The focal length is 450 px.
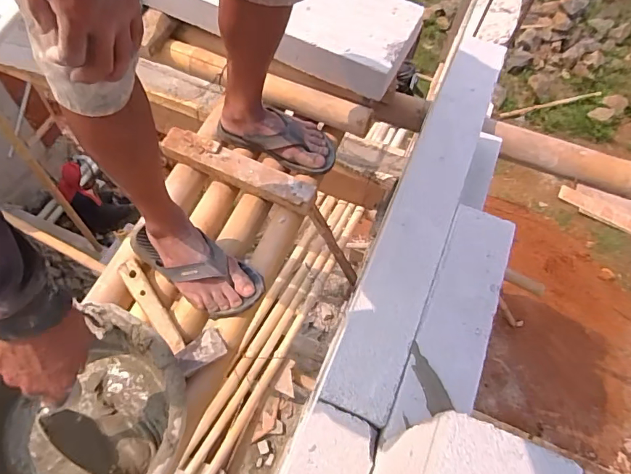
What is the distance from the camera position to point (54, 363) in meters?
0.416

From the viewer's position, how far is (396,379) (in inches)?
18.27

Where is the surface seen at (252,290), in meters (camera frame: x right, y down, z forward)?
(-0.107, 0.090, 0.755)

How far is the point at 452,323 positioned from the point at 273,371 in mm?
1835

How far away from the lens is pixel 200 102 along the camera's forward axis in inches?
71.12

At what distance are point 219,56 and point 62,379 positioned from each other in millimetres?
715

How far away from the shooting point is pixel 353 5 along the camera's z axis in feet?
2.849

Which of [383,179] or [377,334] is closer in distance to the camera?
[377,334]

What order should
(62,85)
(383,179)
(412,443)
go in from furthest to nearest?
1. (383,179)
2. (62,85)
3. (412,443)

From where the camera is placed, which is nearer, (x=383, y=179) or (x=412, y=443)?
(x=412, y=443)

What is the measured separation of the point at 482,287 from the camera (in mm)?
515

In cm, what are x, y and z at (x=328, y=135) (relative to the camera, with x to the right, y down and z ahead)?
(2.6, -20.9, 93.2)

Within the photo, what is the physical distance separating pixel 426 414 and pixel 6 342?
1.320ft

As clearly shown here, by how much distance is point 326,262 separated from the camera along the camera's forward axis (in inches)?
98.27

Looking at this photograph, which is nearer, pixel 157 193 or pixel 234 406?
pixel 157 193

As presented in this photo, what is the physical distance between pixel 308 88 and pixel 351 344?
579 millimetres

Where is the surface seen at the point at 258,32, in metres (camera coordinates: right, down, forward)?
(-0.086, -0.311, 0.679)

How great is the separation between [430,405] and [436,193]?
0.852 ft

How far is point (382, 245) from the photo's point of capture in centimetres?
54.6

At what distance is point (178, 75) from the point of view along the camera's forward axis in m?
1.814

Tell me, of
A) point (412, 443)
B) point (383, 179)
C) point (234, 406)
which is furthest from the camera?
point (234, 406)

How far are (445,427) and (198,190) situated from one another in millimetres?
735

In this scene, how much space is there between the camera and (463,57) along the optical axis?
28.16 inches
